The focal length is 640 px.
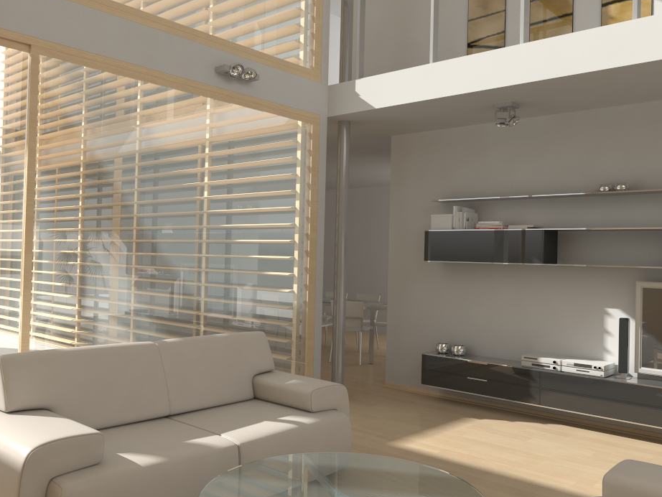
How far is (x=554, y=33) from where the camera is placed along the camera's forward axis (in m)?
5.72

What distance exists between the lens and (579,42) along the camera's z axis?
14.7 ft

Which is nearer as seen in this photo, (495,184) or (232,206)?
(232,206)

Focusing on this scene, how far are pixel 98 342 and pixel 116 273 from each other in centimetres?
48

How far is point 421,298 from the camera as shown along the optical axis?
659 centimetres

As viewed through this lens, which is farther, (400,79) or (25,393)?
(400,79)

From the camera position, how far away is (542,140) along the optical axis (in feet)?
19.0

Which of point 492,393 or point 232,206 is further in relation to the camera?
point 492,393

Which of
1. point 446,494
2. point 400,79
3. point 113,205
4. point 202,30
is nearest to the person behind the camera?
point 446,494

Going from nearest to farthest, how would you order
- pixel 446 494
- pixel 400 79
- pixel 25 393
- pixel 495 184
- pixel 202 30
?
pixel 446 494
pixel 25 393
pixel 202 30
pixel 400 79
pixel 495 184

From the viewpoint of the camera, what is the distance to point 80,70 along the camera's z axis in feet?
13.8

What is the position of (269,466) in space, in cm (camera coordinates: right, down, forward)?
(-29, 103, 301)

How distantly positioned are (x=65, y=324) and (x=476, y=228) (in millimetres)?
3616

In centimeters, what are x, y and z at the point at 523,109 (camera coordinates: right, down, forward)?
(167, -121, 556)

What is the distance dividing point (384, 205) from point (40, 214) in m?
8.18

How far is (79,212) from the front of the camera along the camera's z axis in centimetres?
421

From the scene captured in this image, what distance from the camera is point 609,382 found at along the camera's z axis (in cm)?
505

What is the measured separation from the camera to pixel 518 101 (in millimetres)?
5295

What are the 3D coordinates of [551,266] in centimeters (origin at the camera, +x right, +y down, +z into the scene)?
(197, 16, 569)

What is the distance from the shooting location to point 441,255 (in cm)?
610

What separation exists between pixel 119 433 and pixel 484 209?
4.07 m

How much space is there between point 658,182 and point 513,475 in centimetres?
266

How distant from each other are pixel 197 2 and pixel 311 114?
4.77 feet
